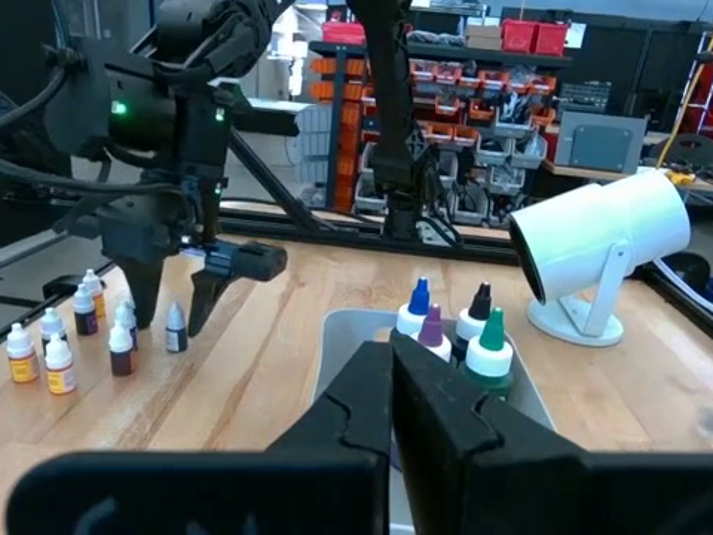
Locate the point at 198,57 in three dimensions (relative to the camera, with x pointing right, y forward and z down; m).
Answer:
(-0.112, 0.336, -0.149)

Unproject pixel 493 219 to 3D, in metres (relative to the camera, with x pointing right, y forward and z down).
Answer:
(0.631, 2.238, -0.222)

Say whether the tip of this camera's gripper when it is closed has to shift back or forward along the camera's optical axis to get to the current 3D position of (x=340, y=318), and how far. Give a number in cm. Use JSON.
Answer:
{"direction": "forward", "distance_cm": 25.3}

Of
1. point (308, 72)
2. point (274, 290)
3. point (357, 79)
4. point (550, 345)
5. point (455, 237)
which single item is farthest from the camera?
point (308, 72)

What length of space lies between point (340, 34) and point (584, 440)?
240.0cm

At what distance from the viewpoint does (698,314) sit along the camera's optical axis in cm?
58.9

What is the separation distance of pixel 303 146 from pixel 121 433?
248.5 cm

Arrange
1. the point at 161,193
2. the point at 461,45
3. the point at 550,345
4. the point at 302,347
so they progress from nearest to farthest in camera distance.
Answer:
the point at 161,193 → the point at 302,347 → the point at 550,345 → the point at 461,45

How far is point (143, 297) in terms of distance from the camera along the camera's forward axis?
42.0 cm

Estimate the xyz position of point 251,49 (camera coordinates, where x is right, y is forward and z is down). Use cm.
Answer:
(-8.1, 36.8, -16.8)

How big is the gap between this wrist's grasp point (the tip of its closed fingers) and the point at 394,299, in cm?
47.2

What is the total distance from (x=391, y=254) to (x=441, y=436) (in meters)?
0.65

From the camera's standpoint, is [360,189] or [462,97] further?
[360,189]

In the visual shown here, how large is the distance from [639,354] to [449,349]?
31.5cm

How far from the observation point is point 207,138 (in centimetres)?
37.1

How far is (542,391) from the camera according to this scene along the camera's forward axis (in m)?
0.43

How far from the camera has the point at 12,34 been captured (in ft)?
7.45

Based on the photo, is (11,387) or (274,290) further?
(274,290)

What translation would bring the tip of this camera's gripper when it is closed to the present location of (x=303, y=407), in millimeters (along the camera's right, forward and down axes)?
(-50, 273, 93)

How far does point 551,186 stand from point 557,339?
186.5cm

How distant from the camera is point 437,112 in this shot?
2.18 meters

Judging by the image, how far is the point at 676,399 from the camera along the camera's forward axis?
44.3 cm

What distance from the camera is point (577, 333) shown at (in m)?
0.52

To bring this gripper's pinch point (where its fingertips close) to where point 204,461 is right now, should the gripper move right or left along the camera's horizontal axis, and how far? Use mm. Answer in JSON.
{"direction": "left", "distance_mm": 18}

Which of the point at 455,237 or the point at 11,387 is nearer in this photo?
the point at 11,387

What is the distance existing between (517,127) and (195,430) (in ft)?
6.69

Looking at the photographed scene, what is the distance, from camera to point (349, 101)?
8.007ft
